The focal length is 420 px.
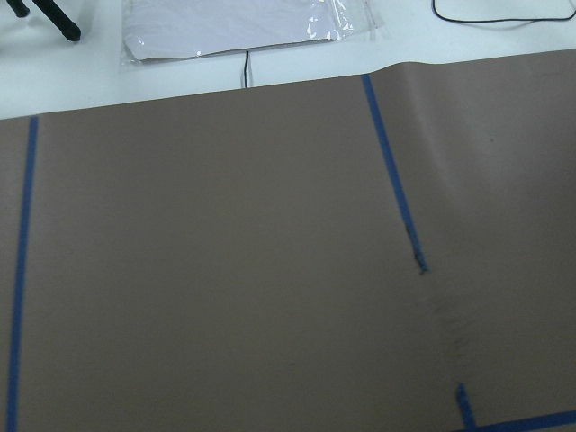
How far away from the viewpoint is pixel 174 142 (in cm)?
48.5

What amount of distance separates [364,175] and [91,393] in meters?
0.344

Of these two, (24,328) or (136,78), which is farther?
(136,78)

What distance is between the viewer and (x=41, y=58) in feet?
2.228

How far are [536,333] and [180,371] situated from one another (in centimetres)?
33.4

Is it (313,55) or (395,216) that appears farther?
(313,55)

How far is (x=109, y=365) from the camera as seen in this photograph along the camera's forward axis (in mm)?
391

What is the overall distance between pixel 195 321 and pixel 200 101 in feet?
0.864

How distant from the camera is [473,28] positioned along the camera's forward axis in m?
0.680

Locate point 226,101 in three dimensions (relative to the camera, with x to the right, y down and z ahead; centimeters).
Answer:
(-7.5, -14.2, 50.6)

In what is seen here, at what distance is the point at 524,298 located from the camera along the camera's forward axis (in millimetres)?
404

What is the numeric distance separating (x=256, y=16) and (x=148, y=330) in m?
0.539

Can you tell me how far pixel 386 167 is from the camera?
1.523ft

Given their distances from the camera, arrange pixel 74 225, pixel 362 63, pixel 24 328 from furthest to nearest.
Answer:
1. pixel 362 63
2. pixel 74 225
3. pixel 24 328

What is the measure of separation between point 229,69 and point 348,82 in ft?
0.763

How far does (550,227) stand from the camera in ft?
1.414

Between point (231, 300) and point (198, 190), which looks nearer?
point (231, 300)

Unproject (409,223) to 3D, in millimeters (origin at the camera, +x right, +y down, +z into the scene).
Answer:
(126, 5, 437)

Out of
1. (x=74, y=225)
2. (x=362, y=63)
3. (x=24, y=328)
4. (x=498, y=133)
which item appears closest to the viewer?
(x=24, y=328)

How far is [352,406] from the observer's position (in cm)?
37.1

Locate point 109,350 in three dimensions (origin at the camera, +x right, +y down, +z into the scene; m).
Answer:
(-0.169, 0.125, 0.396)

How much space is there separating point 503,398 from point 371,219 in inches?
7.97

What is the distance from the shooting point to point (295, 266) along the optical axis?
1.388 feet
